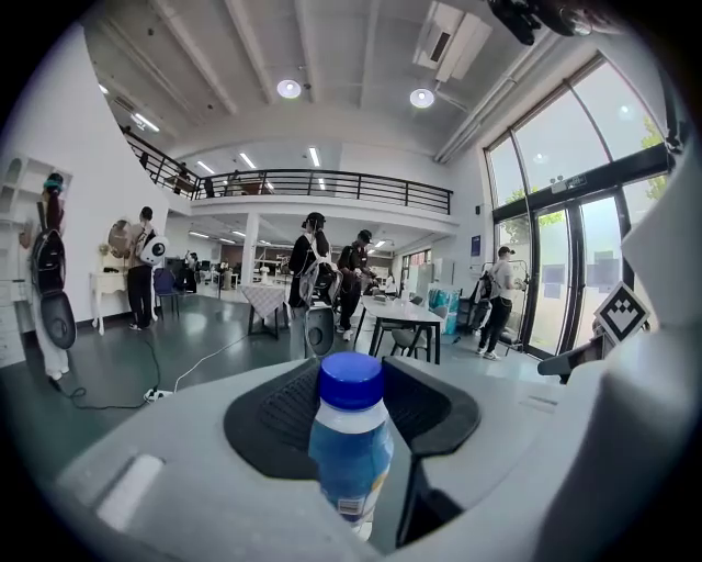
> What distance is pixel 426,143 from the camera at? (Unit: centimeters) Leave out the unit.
386
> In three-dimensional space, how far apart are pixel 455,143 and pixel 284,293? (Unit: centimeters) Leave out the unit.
545
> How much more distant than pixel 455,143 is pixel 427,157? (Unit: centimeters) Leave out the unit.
83
